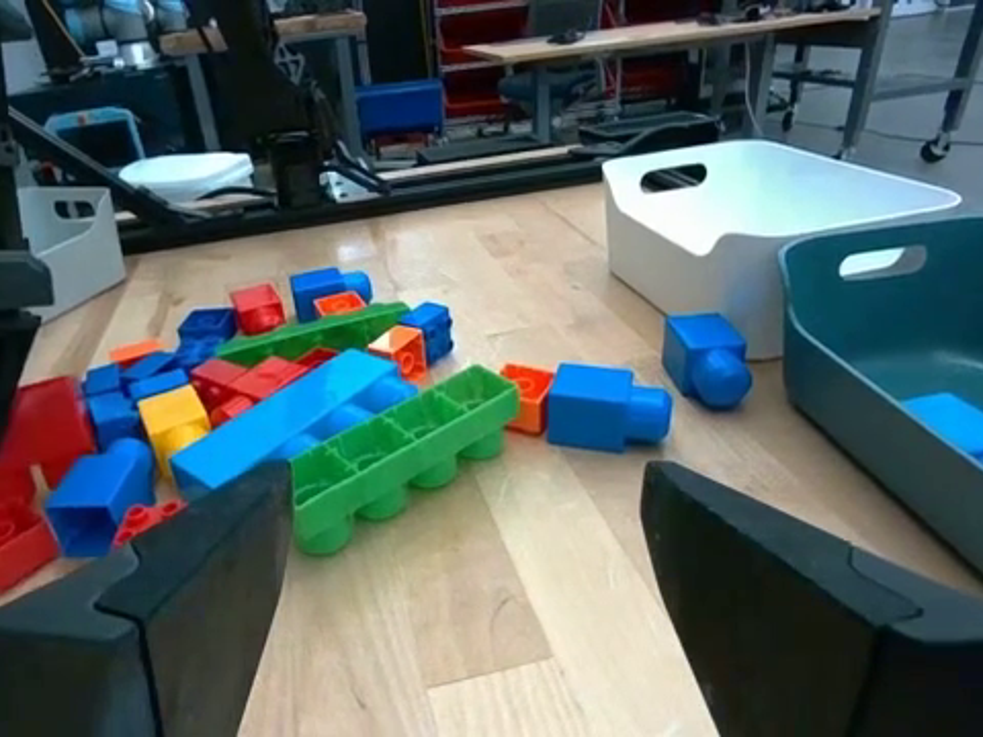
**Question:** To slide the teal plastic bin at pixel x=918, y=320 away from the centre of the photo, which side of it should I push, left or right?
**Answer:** Left

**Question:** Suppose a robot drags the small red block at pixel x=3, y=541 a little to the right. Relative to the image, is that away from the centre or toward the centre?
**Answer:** Toward the centre

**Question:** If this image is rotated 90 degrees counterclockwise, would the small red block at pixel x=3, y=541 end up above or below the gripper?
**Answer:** Below

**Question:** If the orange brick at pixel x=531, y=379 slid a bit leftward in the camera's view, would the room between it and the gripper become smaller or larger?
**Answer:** Smaller

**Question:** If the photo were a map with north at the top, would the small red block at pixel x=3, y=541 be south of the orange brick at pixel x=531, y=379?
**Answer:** Yes

